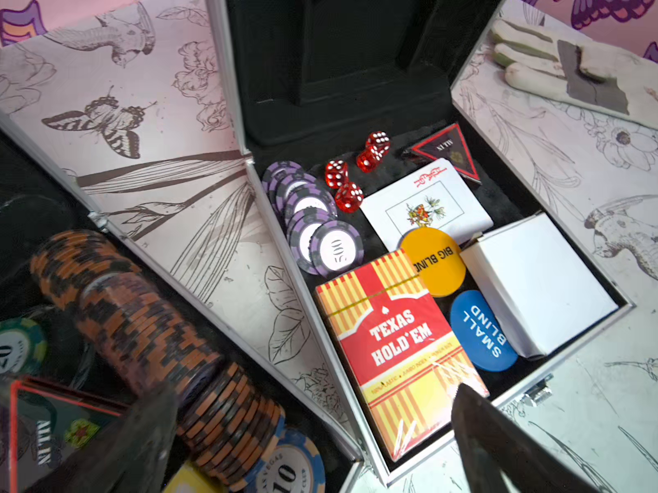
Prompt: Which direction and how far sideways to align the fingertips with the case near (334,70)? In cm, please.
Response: Best guess: 1.5 centimetres right.

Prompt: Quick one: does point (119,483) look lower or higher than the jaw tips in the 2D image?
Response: In the 2D image, point (119,483) appears lower than the jaw tips.

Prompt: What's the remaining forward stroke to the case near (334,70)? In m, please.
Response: The case near (334,70) is 0.179 metres ahead.

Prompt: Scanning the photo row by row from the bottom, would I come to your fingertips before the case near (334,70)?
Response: Yes.

